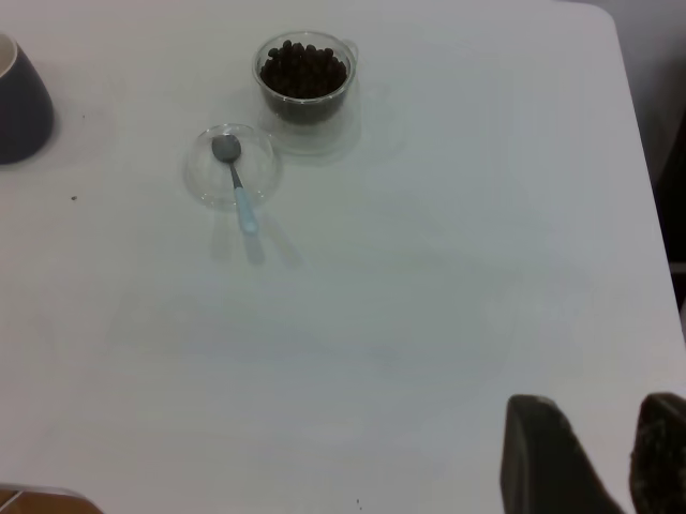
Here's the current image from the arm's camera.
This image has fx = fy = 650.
(1) Camera distance of the point at x=195, y=151? Tell me briefly.
Solution: Looks like 60.2 centimeters.
(2) For this image, determine the depth of the spoon near x=238, y=182. Answer in a sentence.
Solution: It's roughly 58.4 centimeters from the lens.
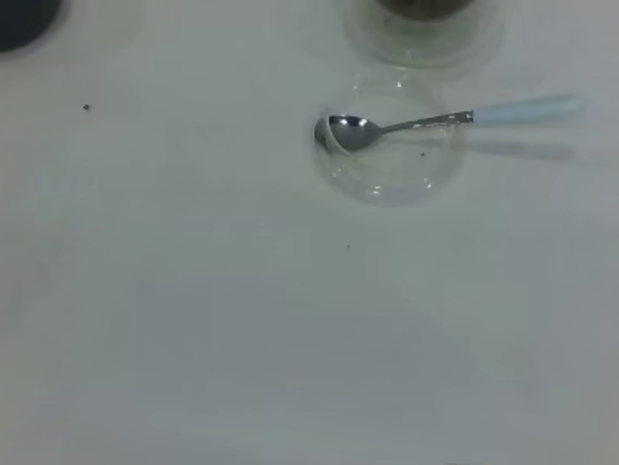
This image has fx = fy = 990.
(3) Camera distance of the point at x=315, y=226? Tell me briefly.
Solution: Looks like 55.8 centimeters.
(4) For this image, determine the depth of the point at x=107, y=282. Answer in a sentence.
Solution: It's roughly 54.2 centimeters from the lens.
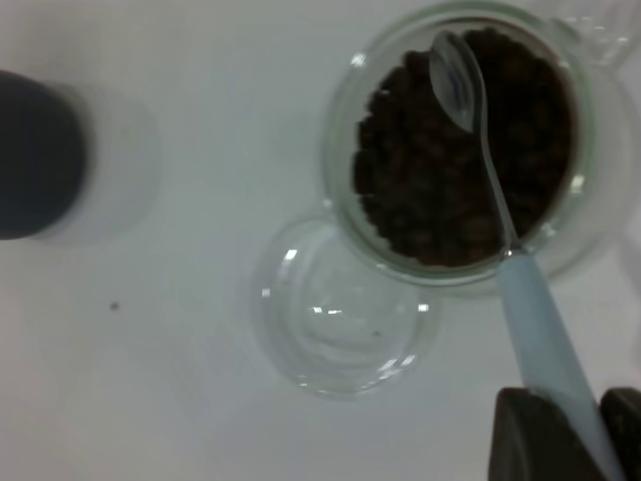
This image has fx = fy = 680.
(5) Camera distance of the beans near x=442, y=167? Tell me briefly.
Solution: Looks like 22.4 centimeters.
(6) For this image, determine the depth of the point at x=61, y=257. Answer in a sentence.
Solution: It's roughly 40.9 centimeters from the lens.
